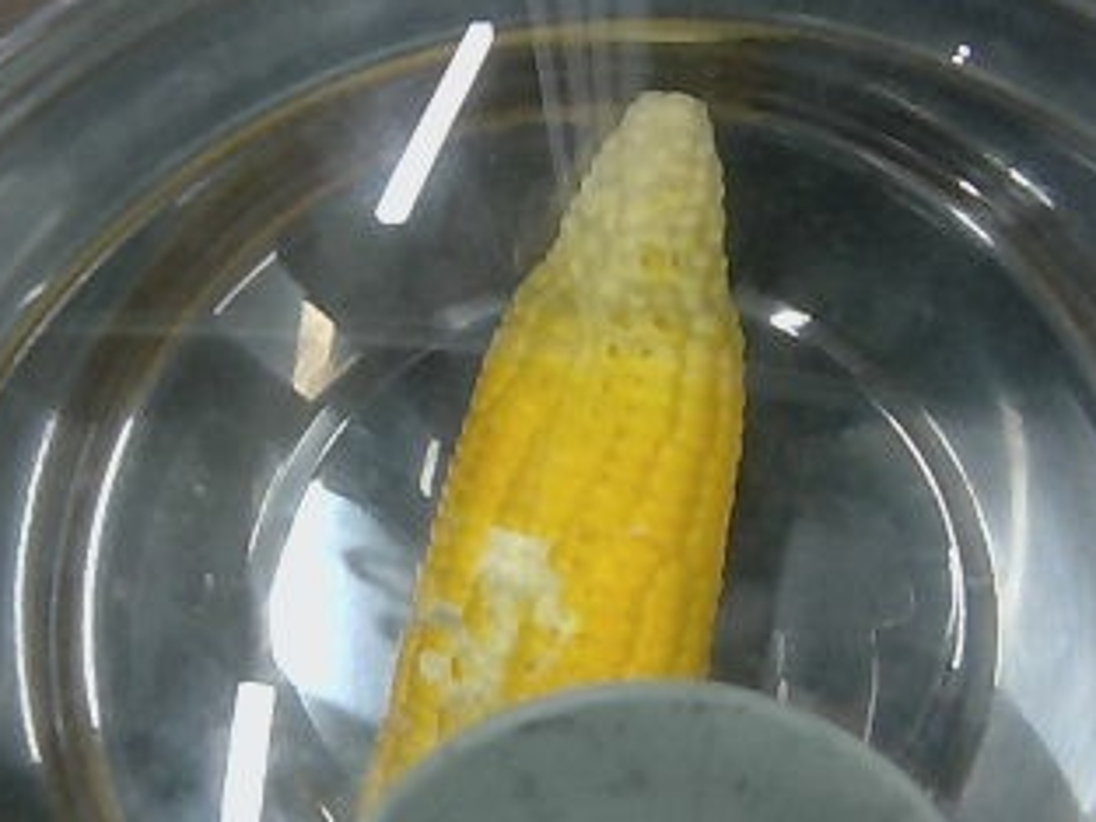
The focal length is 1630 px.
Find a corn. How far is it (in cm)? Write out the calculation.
Pixel: (576, 550)
Edges: (462, 432), (730, 504)
Apparent span = sqrt((730 - 462)**2 + (504 - 432)**2) = 278 px
Actual span ~ 4.2 cm
Depth = focal length * actual span / apparent span = 1630 * 4.2 / 278 = 24.6 cm
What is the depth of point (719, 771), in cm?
15.4
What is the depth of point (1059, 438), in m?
0.27
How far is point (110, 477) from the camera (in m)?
0.26
